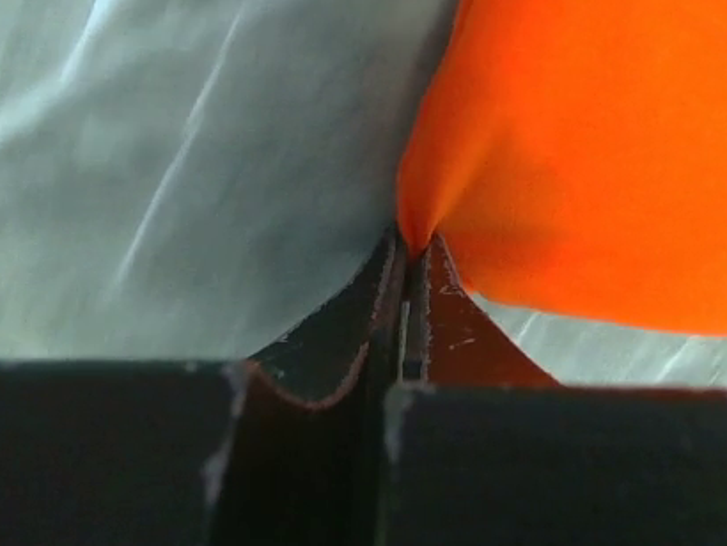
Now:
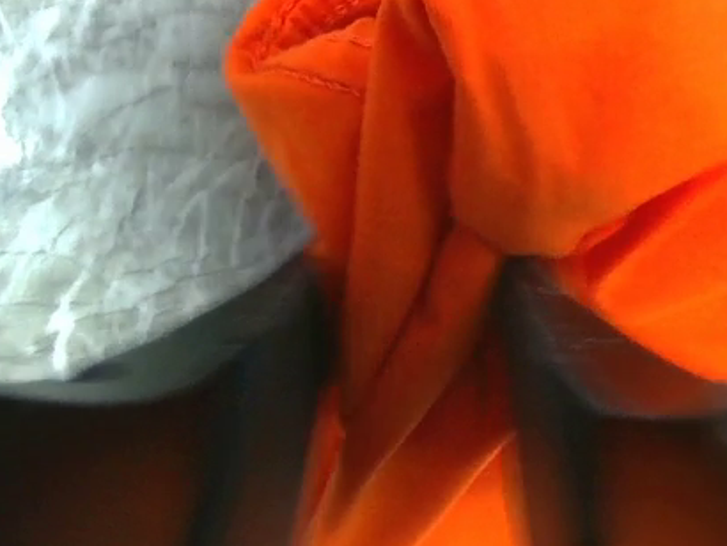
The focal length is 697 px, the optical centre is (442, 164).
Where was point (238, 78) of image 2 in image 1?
moved
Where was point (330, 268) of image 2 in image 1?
on the gripper
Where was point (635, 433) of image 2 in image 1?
on the gripper
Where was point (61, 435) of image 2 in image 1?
on the gripper
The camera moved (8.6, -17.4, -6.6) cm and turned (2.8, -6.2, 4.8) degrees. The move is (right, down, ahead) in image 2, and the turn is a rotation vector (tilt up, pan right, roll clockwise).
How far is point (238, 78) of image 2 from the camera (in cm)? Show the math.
Same point in image 1: it moved, so can't triangulate
Depth by eye ≈ 12.0 cm
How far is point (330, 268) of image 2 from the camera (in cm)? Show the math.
Same point in image 1: it moves with the camera, so can't triangulate
Depth by eye ≈ 12.5 cm
